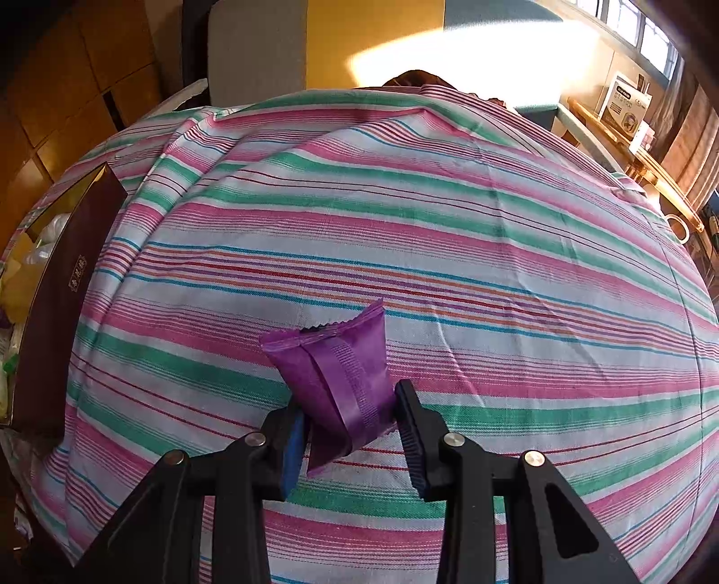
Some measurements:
Prompt: Any idea how far the purple packet seen at x=341, y=364 is from the surface at x=412, y=232? Tell me briefly.
Response: Around 0.116 m.

Prompt: Can you tell me whether the surface at x=149, y=314 or the surface at x=575, y=248 is closer to the camera? Answer in a sentence.
Response: The closer one is the surface at x=149, y=314.

Prompt: Where along the depth axis is the purple packet seen at x=341, y=364, counting from the camera? Tell me briefly.
Response: Looks like 0.097 m.

Prompt: Guess how far the surface at x=432, y=344 is from the lens. Answer in a sentence.
Response: I'd say 0.140 m.

Prompt: is the surface at x=431, y=488 nearer to camera compared to the surface at x=169, y=379
Response: yes

Prompt: What's the camera depth reading for the surface at x=240, y=290? Answer in a sentence.
Response: The camera is 0.153 m from the surface at x=240, y=290.

